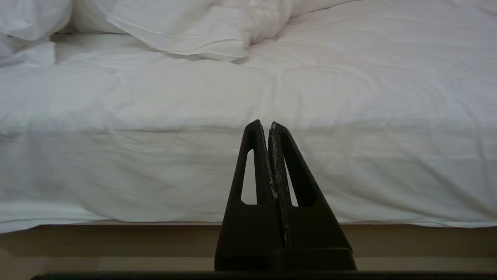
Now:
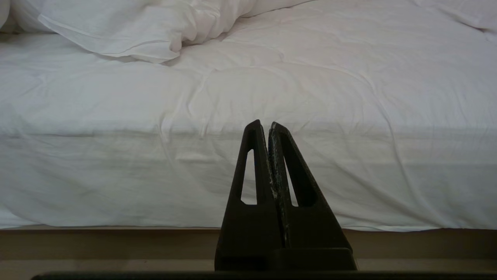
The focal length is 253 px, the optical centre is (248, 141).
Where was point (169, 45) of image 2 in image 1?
[242, 43]
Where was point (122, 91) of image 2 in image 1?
[203, 88]
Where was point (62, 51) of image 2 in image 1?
[127, 50]
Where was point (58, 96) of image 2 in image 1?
[141, 93]
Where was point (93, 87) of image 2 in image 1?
[173, 84]
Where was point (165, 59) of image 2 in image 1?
[236, 57]
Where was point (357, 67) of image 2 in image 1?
[426, 65]
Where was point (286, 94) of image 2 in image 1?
[369, 91]
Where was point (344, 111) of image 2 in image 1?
[428, 107]
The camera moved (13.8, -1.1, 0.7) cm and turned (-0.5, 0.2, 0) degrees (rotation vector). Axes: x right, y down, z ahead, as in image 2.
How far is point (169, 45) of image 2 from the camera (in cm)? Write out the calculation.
Match in image 1: (242, 43)
Lens distortion: small
Without the rotation = (242, 43) rotated by (0.5, -0.2, 0) degrees = (241, 40)
Shift in x = 241 − 169 = 72 px
Pixels from centre = 241 − 248 = -7 px
Depth = (focal length × move right − pixels from centre × move ahead) ÷ shift = (253 × 13.8 − (-7) × 0.7) ÷ 72 = (3491.4 − (-4.9)) ÷ 72 = 3496.3 ÷ 72 = 48.6 cm
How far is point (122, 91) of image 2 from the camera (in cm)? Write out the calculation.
Match in image 1: (203, 88)
Lens distortion: small
Without the rotation = (203, 88) rotated by (0.5, -0.2, 0) degrees = (202, 86)
Shift in x = 202 − 122 = 80 px
Pixels from centre = 202 − 248 = -46 px
Depth = (focal length × move right − pixels from centre × move ahead) ÷ shift = (253 × 13.8 − (-46) × 0.7) ÷ 80 = (3491.4 − (-32.2)) ÷ 80 = 3523.6 ÷ 80 = 44.0 cm
